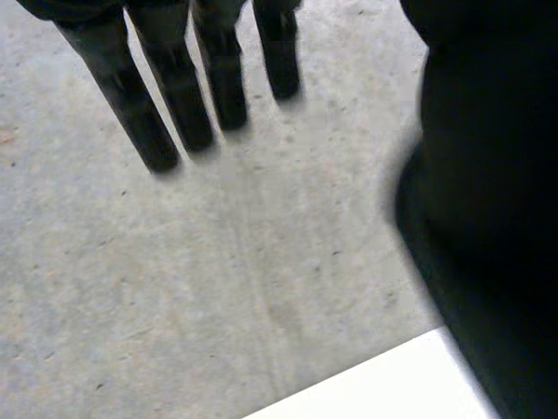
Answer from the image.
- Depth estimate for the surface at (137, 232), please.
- I'd estimate 46.1 centimeters.
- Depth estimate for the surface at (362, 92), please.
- I'd estimate 62.4 centimeters.
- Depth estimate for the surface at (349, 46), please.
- I'd estimate 62.9 centimeters.
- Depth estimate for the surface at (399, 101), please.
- I'd estimate 65.0 centimeters.
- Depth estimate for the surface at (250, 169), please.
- I'd estimate 52.9 centimeters.
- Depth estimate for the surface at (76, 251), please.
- I'd estimate 43.3 centimeters.
